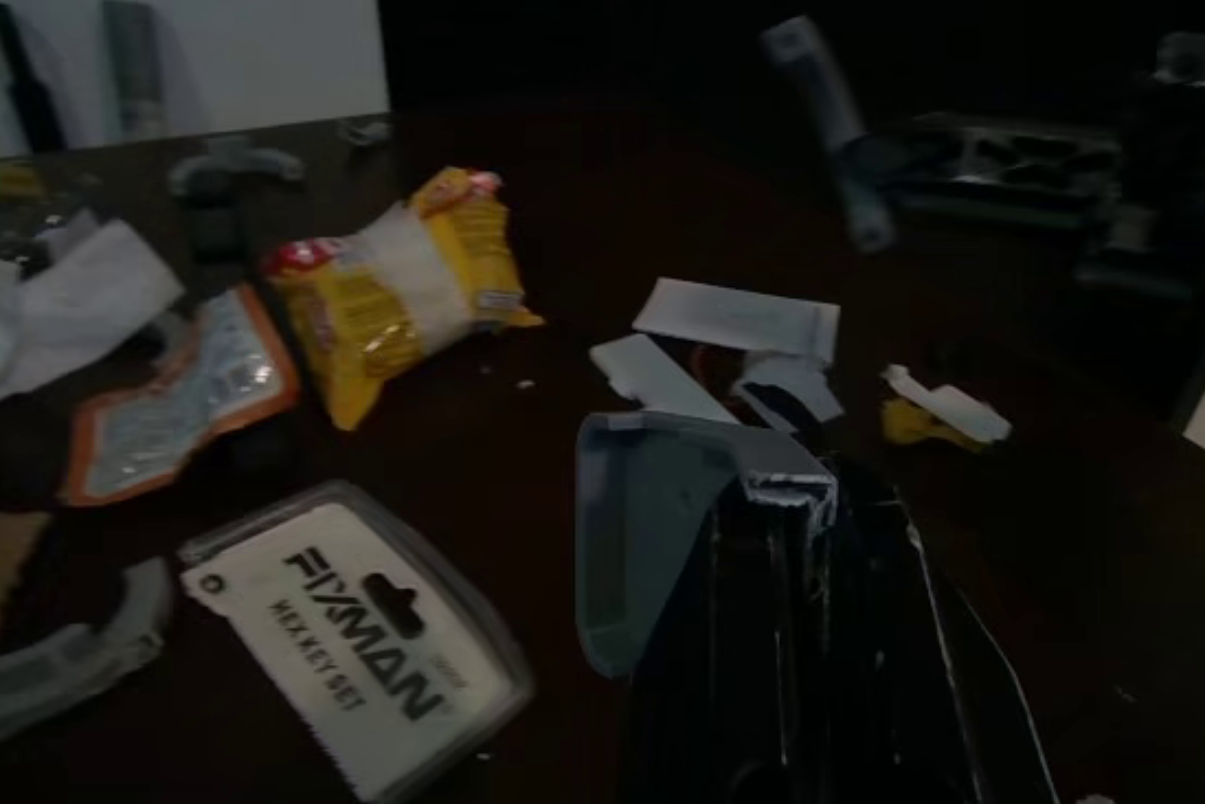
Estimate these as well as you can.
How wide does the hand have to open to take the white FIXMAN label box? around 5.7 centimeters
